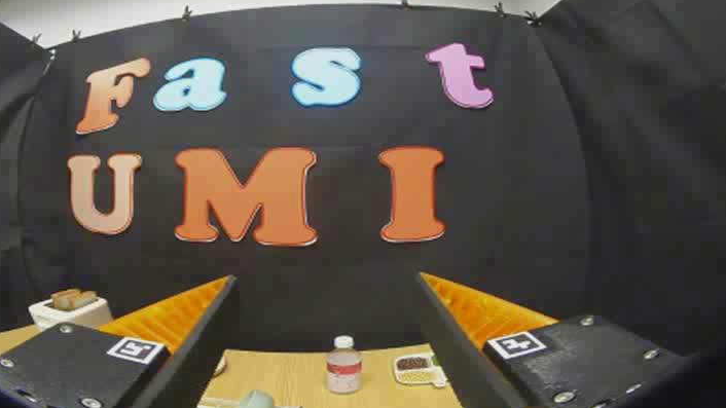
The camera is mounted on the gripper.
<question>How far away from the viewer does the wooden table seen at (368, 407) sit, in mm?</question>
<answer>The camera is 566 millimeters from the wooden table seen at (368, 407).</answer>
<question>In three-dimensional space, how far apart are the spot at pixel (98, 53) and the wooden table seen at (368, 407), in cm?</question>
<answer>I'd say 125.8 centimeters.</answer>
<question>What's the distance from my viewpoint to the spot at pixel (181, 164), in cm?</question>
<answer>Approximately 68.6 centimeters.</answer>
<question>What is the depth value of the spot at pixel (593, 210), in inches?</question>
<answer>Roughly 29.9 inches from the viewpoint.</answer>
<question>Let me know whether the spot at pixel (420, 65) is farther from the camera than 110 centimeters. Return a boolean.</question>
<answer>false</answer>
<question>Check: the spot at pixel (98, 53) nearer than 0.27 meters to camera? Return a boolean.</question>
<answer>false</answer>
